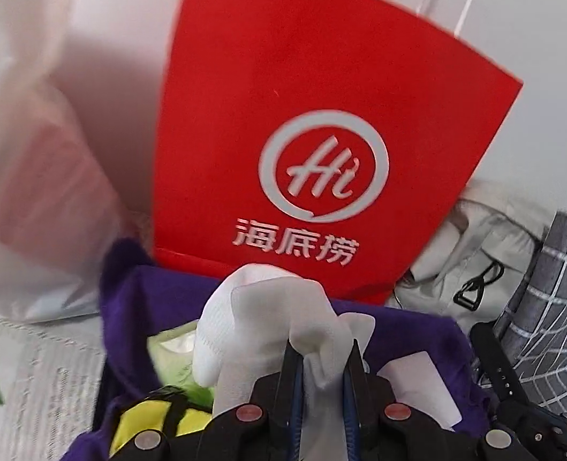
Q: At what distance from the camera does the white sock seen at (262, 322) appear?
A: ~0.109 m
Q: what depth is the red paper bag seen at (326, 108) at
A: ~0.187 m
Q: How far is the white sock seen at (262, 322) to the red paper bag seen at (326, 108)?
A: ~0.134 m
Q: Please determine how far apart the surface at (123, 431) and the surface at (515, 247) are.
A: ~0.370 m
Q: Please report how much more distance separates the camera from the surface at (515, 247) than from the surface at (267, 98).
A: ~0.092 m
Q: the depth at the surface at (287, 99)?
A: ~0.183 m
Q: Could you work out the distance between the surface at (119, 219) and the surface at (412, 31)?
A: ~0.252 m
